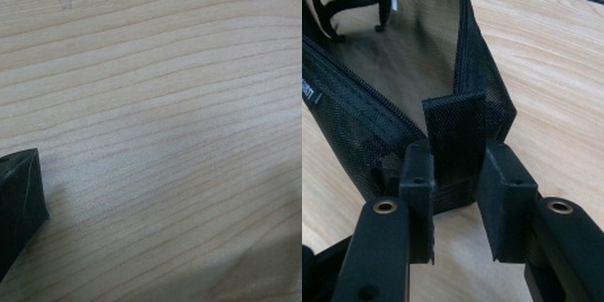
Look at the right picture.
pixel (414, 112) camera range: 0.195 meters.
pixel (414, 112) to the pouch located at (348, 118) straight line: 0.092 meters.
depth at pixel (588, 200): 0.163 meters.
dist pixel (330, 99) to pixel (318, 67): 0.016 meters.
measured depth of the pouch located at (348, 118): 0.105 meters.
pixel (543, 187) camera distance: 0.166 meters.
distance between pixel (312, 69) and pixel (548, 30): 0.232 meters.
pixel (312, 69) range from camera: 0.117 meters.
